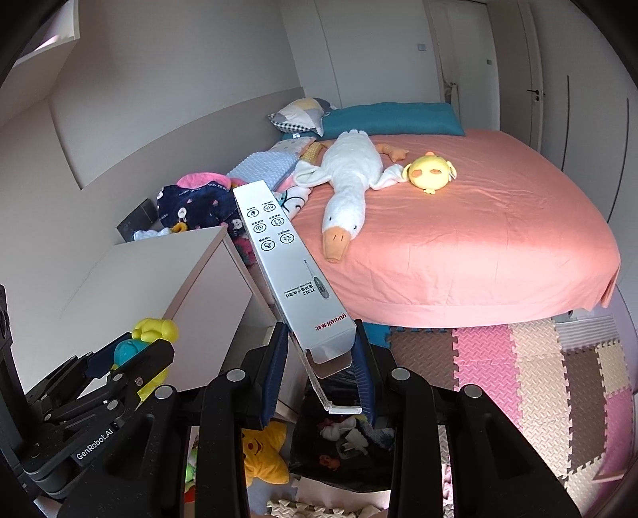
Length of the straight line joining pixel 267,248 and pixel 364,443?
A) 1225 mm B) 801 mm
B) 801 mm
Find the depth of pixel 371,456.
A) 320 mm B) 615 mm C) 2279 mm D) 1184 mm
B) 615 mm
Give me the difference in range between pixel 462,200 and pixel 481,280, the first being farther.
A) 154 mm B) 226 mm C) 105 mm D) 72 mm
C) 105 mm
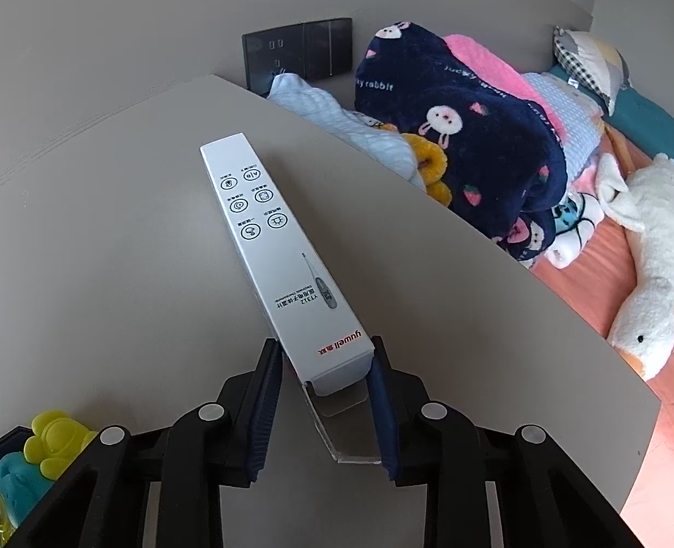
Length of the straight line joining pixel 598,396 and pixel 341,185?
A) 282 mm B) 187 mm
B) 187 mm
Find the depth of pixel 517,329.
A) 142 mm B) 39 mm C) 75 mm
A) 142 mm
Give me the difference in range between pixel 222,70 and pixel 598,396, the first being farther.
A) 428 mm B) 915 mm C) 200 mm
C) 200 mm
